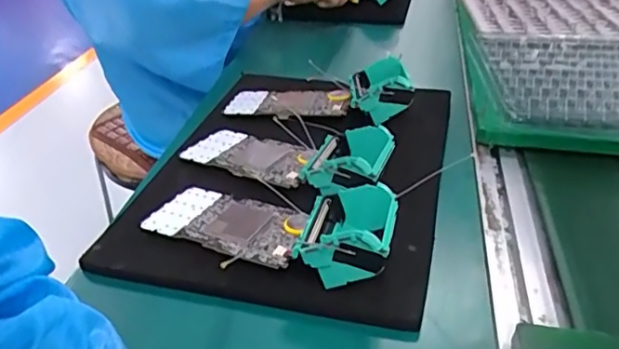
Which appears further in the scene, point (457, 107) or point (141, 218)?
point (457, 107)

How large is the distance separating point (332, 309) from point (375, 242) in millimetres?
59

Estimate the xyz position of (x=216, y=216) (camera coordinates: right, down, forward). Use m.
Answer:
(-0.074, 0.033, 0.437)

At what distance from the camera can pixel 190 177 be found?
490mm

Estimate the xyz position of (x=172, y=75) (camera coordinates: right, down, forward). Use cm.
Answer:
(-19.3, -13.8, 77.4)

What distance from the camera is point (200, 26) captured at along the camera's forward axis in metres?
0.762

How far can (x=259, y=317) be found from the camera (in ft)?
1.221

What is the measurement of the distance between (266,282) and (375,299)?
76 mm

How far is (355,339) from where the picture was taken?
1.163 ft

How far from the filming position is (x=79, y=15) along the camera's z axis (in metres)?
0.784

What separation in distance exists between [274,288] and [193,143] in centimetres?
21.0

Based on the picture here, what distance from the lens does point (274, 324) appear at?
0.367 meters

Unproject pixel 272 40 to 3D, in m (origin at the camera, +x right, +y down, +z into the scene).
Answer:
(-0.062, -0.225, 0.927)

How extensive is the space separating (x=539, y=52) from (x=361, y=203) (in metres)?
0.444

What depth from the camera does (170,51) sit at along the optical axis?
2.431 feet

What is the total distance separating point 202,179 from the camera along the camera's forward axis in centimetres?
48.9

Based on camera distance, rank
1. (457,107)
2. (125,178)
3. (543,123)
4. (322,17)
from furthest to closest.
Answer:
1. (125,178)
2. (322,17)
3. (457,107)
4. (543,123)

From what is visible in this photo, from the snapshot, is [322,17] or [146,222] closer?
[146,222]

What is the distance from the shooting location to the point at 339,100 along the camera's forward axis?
0.598 m

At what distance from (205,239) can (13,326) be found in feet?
0.593

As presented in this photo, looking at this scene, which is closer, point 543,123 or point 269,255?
point 269,255

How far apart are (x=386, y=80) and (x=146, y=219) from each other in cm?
27.0

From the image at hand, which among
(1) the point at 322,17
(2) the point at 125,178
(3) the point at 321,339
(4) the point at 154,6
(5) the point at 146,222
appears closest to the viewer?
(3) the point at 321,339
